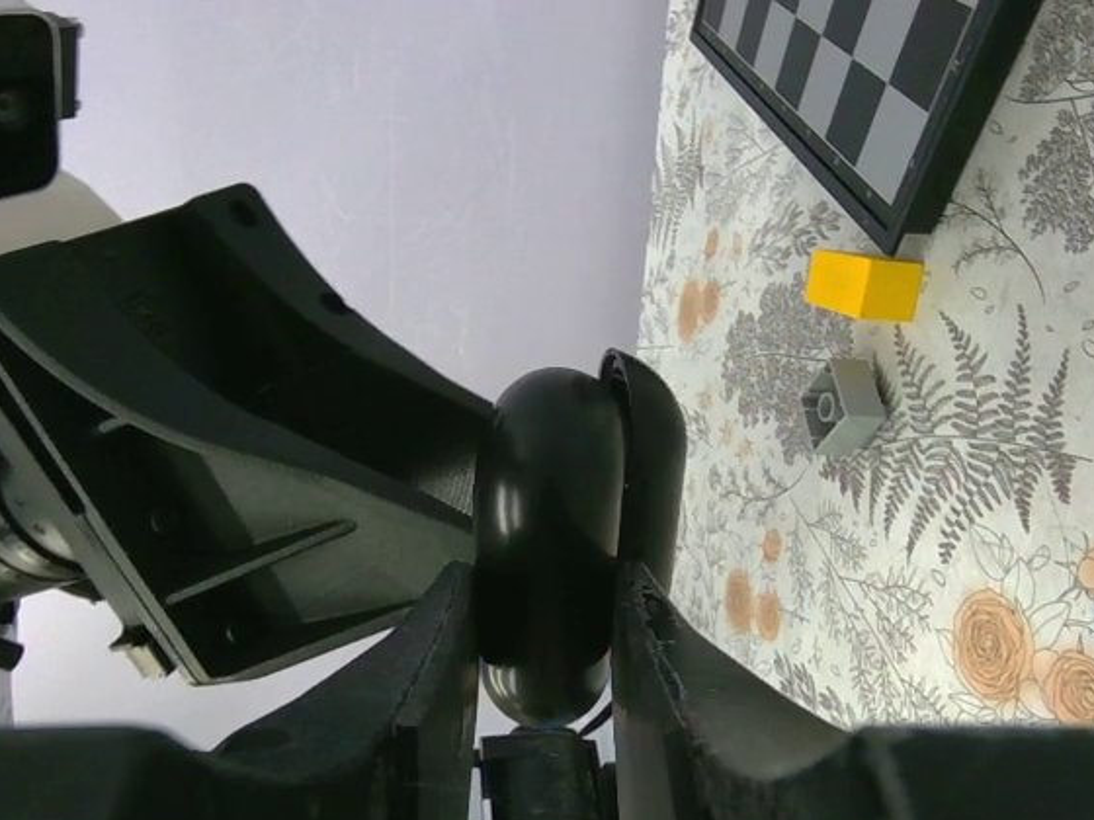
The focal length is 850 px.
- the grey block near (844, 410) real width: 3.4 centimetres
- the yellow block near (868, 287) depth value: 34.3 centimetres
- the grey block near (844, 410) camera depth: 35.9 centimetres
